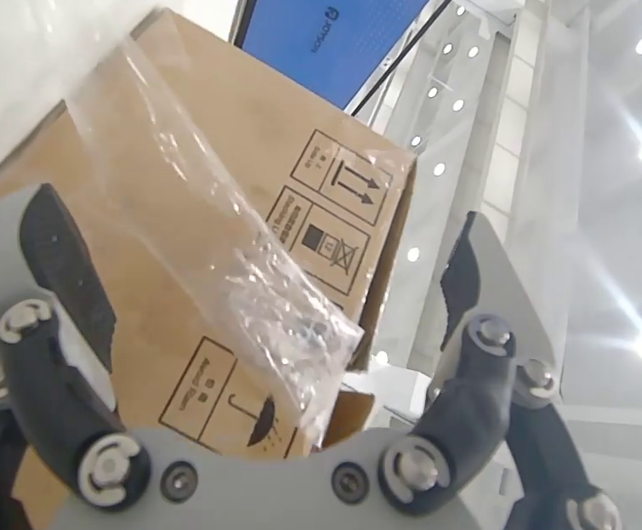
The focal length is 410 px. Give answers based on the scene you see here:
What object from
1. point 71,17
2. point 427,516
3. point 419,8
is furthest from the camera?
point 419,8

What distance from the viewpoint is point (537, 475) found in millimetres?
82

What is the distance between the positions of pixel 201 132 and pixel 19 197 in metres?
0.10

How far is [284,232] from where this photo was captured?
182 millimetres

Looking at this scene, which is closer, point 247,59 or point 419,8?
point 247,59

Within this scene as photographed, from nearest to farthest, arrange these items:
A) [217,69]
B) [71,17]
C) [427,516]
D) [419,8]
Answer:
[427,516]
[71,17]
[217,69]
[419,8]

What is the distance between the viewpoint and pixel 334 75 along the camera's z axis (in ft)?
9.15

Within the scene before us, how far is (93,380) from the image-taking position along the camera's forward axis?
0.08 meters

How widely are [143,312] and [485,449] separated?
0.12 m

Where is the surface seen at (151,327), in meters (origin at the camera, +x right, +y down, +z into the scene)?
(-0.063, 0.024, 0.151)

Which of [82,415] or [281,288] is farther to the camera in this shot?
[281,288]

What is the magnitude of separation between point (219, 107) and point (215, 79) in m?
0.02

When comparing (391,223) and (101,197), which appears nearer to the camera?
(101,197)

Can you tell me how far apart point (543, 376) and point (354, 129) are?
0.510 ft

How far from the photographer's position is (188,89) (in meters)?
0.18

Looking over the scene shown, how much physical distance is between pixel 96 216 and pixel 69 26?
7.5 centimetres

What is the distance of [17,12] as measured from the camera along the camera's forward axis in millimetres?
103

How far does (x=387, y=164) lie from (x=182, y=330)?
0.13 metres

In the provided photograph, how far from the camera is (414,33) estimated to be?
2.38 meters

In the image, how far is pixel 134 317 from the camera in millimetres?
149

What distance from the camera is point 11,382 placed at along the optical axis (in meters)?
0.07

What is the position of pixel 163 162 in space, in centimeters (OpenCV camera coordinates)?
(-6.9, -4.5, 16.8)

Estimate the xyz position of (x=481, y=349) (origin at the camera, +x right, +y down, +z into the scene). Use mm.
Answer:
(31, 16, 87)
